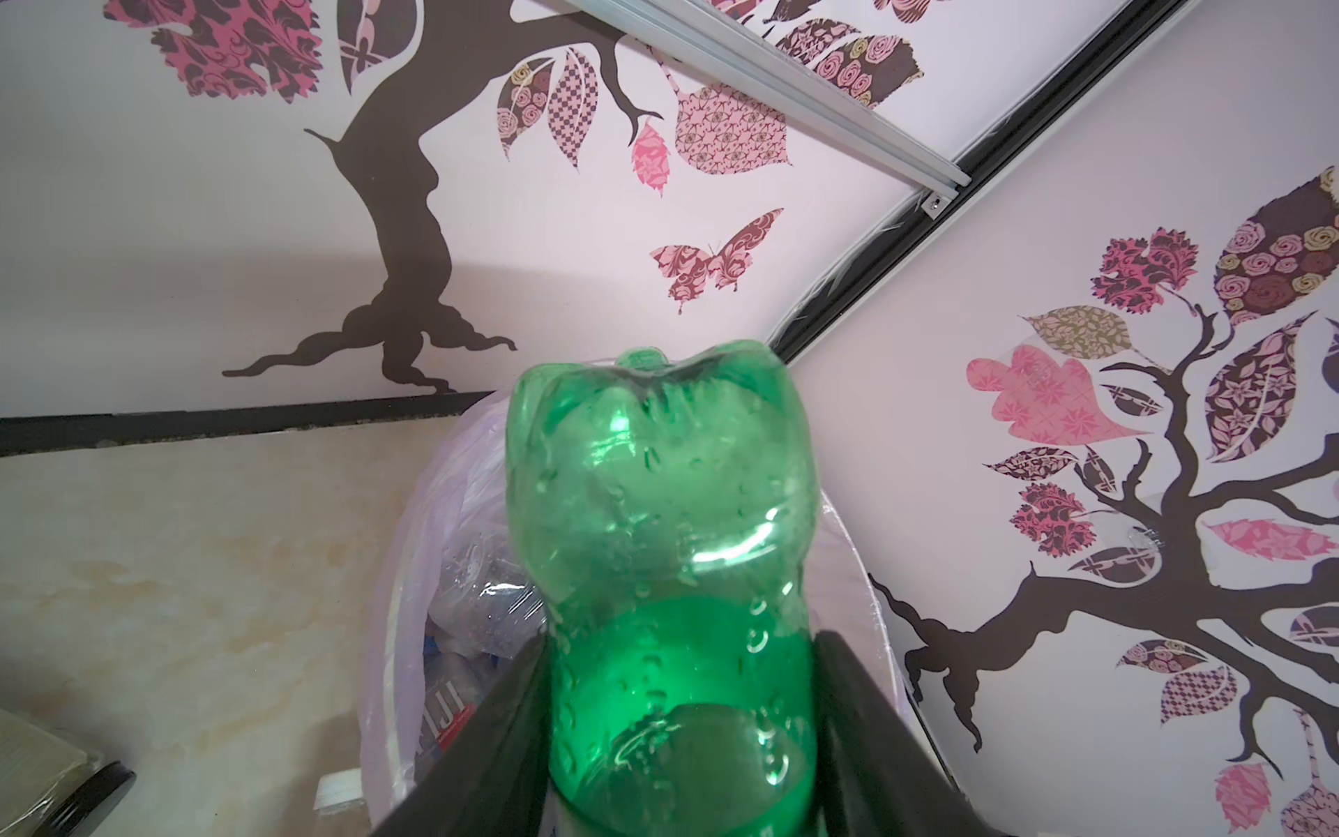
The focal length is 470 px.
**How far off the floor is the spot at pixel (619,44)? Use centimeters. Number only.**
36.3

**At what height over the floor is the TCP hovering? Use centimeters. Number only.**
38.4

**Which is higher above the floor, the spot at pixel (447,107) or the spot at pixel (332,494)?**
spot at pixel (447,107)

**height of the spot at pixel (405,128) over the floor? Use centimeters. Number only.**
26.7

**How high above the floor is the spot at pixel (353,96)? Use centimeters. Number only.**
27.9

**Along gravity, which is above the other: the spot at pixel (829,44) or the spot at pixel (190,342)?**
spot at pixel (829,44)

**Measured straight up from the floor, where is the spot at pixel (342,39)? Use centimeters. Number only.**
30.9

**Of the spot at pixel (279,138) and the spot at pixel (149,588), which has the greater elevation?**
spot at pixel (279,138)

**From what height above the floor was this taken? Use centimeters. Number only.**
47.5

